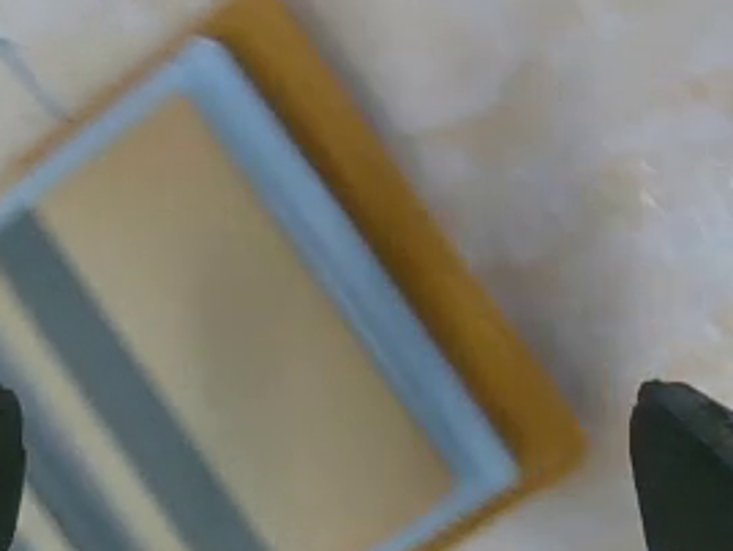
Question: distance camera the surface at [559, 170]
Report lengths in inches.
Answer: 8.2 inches

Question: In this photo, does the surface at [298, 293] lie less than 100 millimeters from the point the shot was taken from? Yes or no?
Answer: no

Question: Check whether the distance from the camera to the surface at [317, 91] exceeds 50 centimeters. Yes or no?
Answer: no

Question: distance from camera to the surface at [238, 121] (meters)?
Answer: 0.215 meters

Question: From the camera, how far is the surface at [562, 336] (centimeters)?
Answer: 21.0 centimeters

